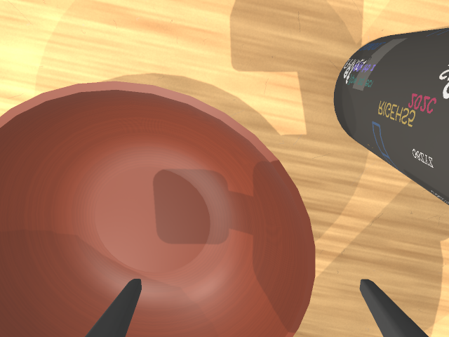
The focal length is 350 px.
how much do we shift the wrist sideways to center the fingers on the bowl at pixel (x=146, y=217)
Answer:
5.1 centimetres left
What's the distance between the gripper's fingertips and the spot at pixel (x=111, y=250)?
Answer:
12.2 centimetres
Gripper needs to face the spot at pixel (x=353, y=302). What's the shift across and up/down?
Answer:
6.8 centimetres right, then 7.7 centimetres down
